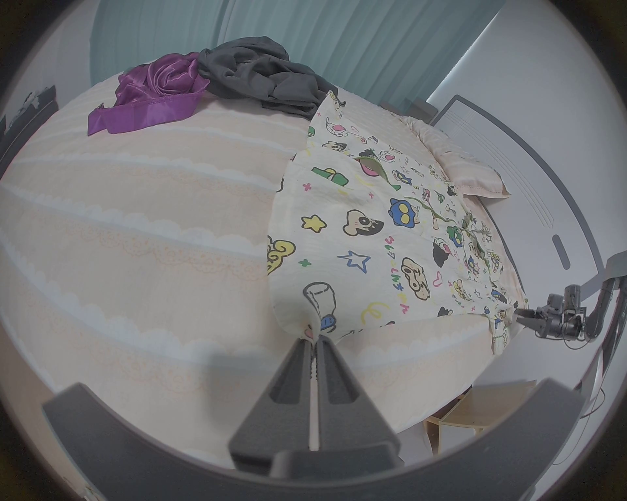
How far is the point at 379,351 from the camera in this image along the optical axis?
119 mm

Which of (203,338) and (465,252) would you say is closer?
(203,338)

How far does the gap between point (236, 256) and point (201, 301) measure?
0.130 ft

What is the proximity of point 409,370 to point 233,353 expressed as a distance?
5.77 inches

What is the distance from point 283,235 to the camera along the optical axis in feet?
0.424

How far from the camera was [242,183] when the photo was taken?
150 millimetres

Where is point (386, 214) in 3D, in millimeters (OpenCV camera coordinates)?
(83, -42, 182)

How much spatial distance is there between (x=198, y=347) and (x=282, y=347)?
0.171 feet

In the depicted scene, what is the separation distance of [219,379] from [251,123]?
304 mm

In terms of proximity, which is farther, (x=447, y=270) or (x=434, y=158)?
(x=434, y=158)

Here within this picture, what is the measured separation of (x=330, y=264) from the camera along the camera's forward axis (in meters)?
0.125

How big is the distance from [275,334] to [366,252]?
0.099m

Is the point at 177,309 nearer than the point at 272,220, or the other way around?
the point at 177,309

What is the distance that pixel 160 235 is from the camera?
99mm

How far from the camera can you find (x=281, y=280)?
11.0 centimetres

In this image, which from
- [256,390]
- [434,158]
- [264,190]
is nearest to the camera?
[256,390]

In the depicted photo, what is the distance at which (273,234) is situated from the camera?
13.0 centimetres

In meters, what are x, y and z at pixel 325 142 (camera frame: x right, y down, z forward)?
(0.019, -0.169, 0.235)

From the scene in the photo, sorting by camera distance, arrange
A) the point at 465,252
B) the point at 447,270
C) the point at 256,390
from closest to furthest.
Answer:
the point at 256,390, the point at 447,270, the point at 465,252

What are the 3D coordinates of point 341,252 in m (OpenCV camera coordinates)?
(0.022, 0.002, 0.135)

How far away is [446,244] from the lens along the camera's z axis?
24.4 cm

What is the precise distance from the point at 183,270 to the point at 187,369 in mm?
63

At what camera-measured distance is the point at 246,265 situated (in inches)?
4.57
